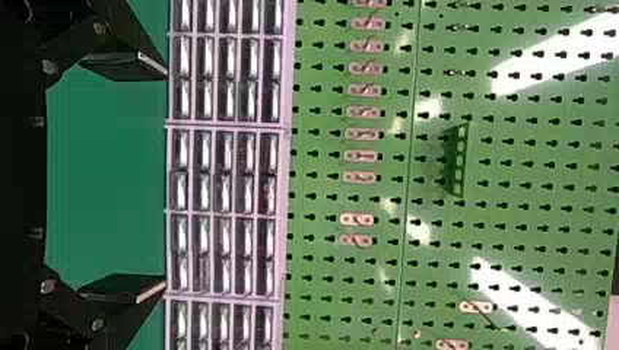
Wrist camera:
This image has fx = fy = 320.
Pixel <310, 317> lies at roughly 76.6 cm from the camera.
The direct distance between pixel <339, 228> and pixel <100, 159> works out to 49.7 cm.
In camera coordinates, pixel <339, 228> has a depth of 74.2 cm.
